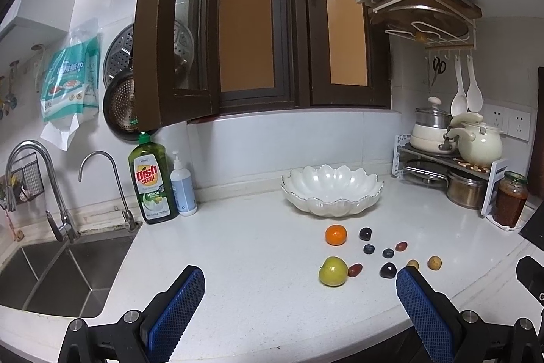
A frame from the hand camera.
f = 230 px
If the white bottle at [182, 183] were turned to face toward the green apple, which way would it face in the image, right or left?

right

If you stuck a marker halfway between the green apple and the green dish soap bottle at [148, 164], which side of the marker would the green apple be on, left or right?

right

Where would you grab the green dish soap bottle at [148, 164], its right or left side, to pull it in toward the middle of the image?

right

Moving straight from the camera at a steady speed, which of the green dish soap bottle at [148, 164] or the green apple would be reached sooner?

the green apple

